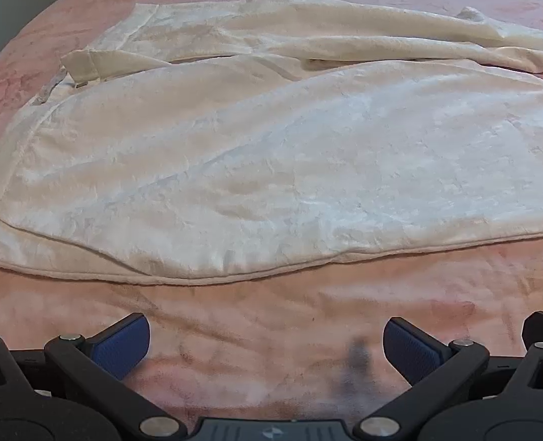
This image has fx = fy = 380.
Input: Judge whether point 385,24 lies more than 20 cm away from the camera.
(A) No (B) Yes
Output: (B)
Input: Depth check: is point 54,210 in front of point 10,47 from the camera's point of view?
(A) No (B) Yes
Output: (B)
Input: Distance of point 58,280 from the lens?
(A) 3.8 cm (B) 6.4 cm (C) 19.0 cm (D) 11.1 cm
Output: (C)
Input: Range to point 214,6?
(A) 157.5 cm (B) 65.2 cm (C) 101.4 cm (D) 42.0 cm
Output: (D)
Input: depth of point 329,130
(A) 43.0 cm (B) 25.2 cm
Output: (B)
Input: how far away is point 295,181 from the camera in this shot
(A) 42.2 cm (B) 22.1 cm (C) 80.5 cm (D) 11.6 cm
Output: (B)
Input: Measure how far point 329,130 and point 54,210 are from each other.
(A) 10.7 cm (B) 6.1 cm (C) 33.3 cm (D) 18.9 cm
Output: (D)
Input: Distance, point 10,47 to point 58,280?
(A) 76.9 cm (B) 133.7 cm (C) 44.3 cm
Output: (C)
